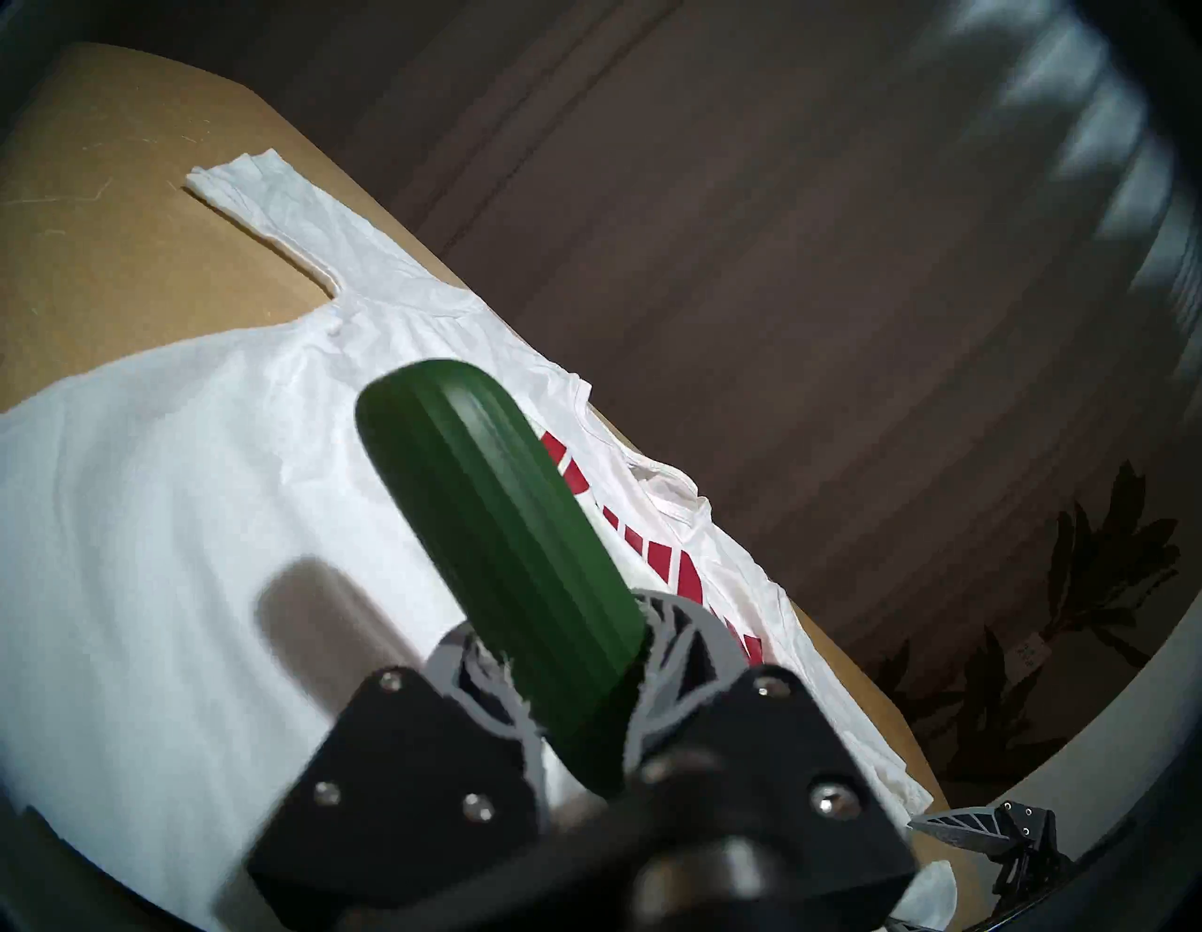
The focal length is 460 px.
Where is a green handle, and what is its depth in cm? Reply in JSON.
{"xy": [457, 454], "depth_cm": 8.0}
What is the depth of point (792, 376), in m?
1.039
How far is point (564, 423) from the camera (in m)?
0.377
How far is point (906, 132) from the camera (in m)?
0.854
